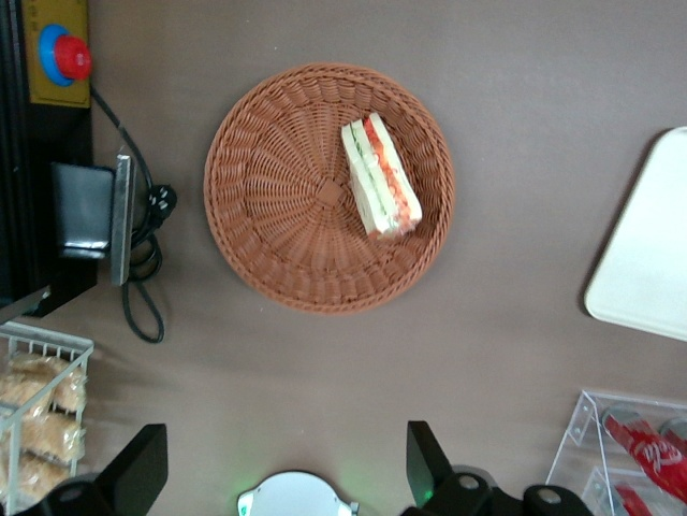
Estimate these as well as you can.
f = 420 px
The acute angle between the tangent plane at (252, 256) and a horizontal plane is 49°.
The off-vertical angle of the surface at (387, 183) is 50°.
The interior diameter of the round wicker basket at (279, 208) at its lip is 10.8 inches.
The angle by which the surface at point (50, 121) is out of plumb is 2°.
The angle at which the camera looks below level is 74°.
